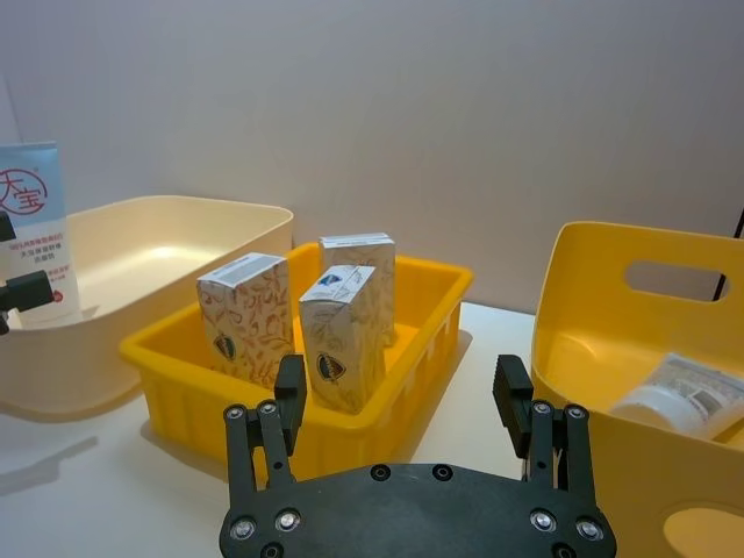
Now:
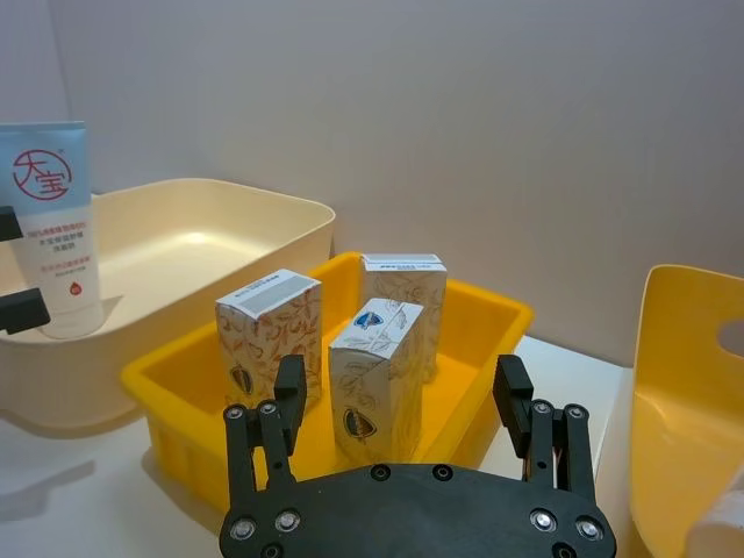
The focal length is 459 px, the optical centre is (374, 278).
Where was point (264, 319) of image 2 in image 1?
[241, 288]
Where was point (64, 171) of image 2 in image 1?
[40, 187]
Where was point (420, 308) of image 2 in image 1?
[372, 269]
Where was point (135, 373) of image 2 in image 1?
[131, 344]
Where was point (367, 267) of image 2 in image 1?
[326, 246]
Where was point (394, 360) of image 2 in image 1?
[354, 306]
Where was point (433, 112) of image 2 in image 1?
[371, 114]
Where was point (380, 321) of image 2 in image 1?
[340, 279]
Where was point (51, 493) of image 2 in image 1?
[61, 464]
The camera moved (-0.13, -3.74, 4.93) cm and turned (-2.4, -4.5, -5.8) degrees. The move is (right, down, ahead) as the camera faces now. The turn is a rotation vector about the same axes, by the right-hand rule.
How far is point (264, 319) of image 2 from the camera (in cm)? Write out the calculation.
Match in image 1: (241, 288)
Lens distortion: small
Without the rotation = (241, 288) rotated by (2.4, 4.5, 5.8) degrees = (280, 257)
Disparity in y = 257 - 319 = -62 px
Pixels from centre = 257 - 278 = -21 px
Depth = (focal length * move down - pixels from centre * move ahead) / disparity = (459 * (-3.74) - (-21) * 4.93) / (-62) = (-1716.66 - (-103.53)) / (-62) = -1613.13 / (-62) = 26.0 cm
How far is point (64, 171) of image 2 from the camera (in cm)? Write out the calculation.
Match in image 1: (40, 187)
Lens distortion: small
Without the rotation = (40, 187) rotated by (2.4, 4.5, 5.8) degrees = (100, 142)
Disparity in x = 100 - 64 = 36 px
Pixels from centre = 100 - 374 = -274 px
Depth = (focal length * move right - pixels from centre * move ahead) / disparity = (459 * (-0.13) - (-274) * 4.93) / 36 = (-59.67 - (-1350.82)) / 36 = 1291.15 / 36 = 35.9 cm
